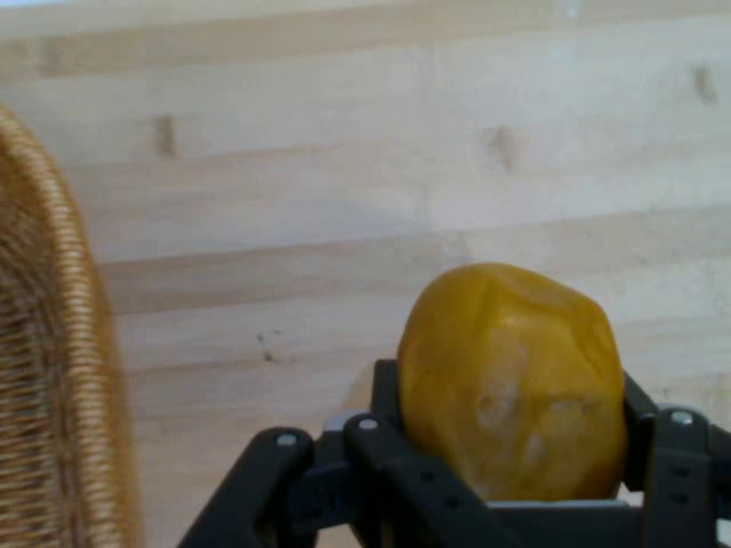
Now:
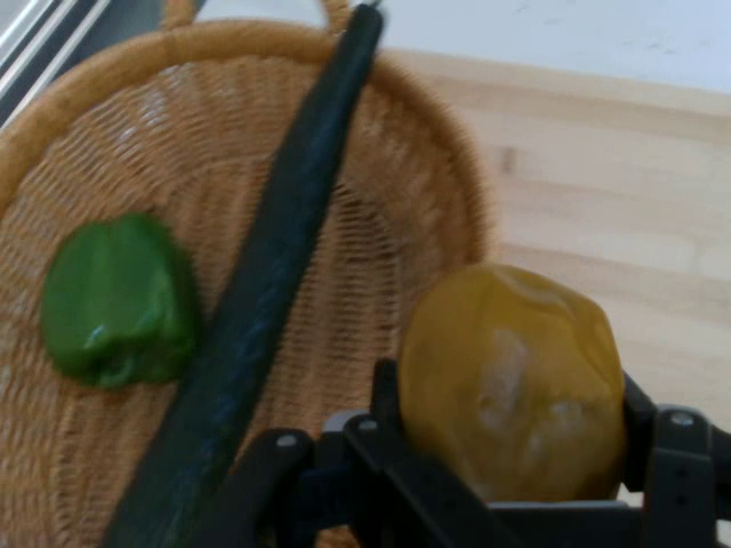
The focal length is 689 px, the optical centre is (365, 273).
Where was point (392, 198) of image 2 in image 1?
[4, 240]
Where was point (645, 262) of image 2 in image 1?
[363, 231]
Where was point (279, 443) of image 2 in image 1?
on the gripper
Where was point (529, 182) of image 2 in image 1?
[200, 160]
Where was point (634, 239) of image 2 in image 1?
[345, 204]
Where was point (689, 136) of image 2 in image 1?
[390, 44]
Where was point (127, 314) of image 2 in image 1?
out of view
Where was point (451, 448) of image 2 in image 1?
moved
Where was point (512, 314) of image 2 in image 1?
moved
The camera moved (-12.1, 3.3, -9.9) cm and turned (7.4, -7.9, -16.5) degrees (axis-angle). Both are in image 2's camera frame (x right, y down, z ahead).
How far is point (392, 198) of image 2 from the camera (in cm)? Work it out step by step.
Match in image 1: (4, 240)
Lens distortion: small
Corrected for the turn = (4, 240) rotated by (-7.4, 7.9, 16.5) degrees = (128, 246)
Shift in x = 128 − 392 = -264 px
Pixels from centre = 128 − 365 = -237 px
Depth = (focal length × move right − pixels from centre × move ahead) / shift = (689 × (-12.1) − (-237) × (-9.9)) / (-264) = (-8336.9 − 2346.3) / (-264) = -10683.2 / (-264) = 40.5 cm
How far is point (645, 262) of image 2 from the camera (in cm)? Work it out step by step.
Match in image 1: (363, 231)
Lens distortion: small
Corrected for the turn = (363, 231) rotated by (-7.4, 7.9, 16.5) degrees = (457, 334)
Shift in x = 457 − 645 = -188 px
Pixels from centre = 457 − 365 = 92 px
Depth = (focal length × move right − pixels from centre × move ahead) / shift = (689 × (-12.1) − 92 × (-9.9)) / (-188) = (-8336.9 − (-910.8)) / (-188) = -7426.1 / (-188) = 39.5 cm
